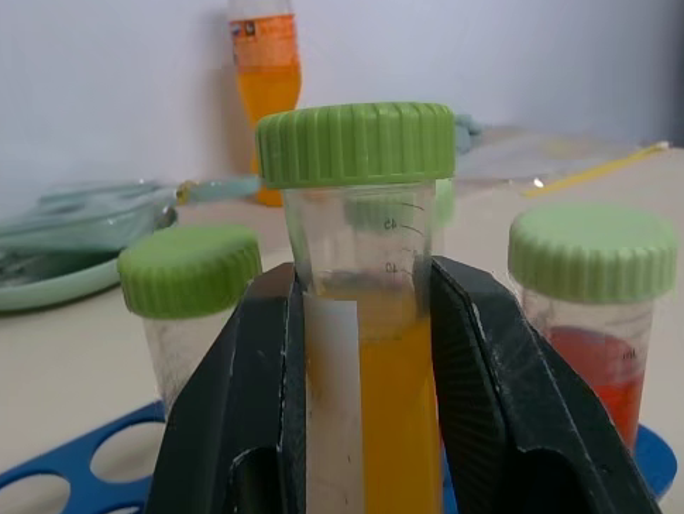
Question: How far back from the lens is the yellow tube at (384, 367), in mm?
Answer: 92

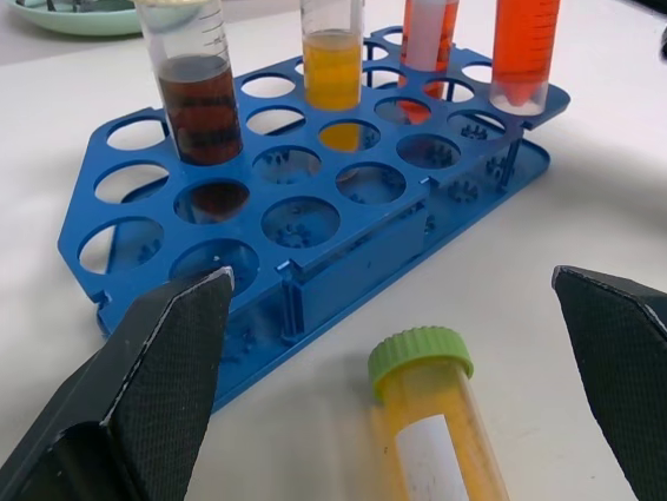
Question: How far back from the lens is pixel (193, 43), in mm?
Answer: 162

